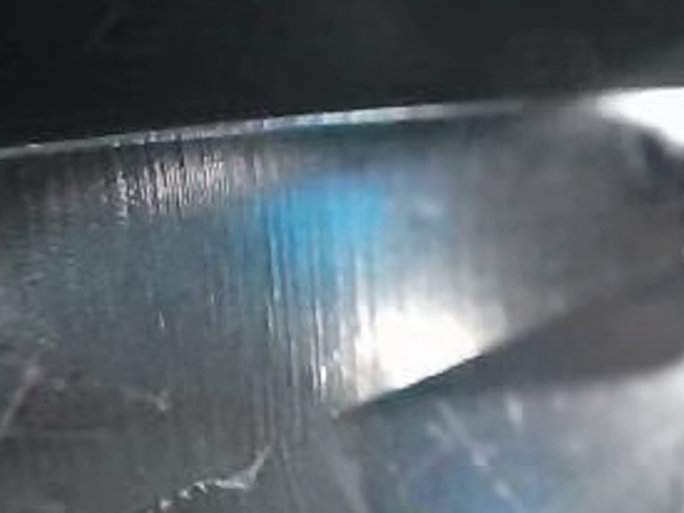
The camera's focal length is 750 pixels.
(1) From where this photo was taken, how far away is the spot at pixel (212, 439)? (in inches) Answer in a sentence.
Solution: The range from the camera to the spot at pixel (212, 439) is 4.2 inches.
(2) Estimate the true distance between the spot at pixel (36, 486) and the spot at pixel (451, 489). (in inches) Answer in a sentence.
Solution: Measured in 3D, the distance from the spot at pixel (36, 486) to the spot at pixel (451, 489) is 2.0 inches.
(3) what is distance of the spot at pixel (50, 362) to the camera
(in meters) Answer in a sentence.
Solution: In camera coordinates, the spot at pixel (50, 362) has a depth of 0.107 meters.
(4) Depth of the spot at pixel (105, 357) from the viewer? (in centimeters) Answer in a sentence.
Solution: Looking through the camera, the spot at pixel (105, 357) is about 10.7 centimeters away.
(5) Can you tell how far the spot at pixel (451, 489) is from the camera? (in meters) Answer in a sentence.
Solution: The depth of the spot at pixel (451, 489) is 0.104 meters.
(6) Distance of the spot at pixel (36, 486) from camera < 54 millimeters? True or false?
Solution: false
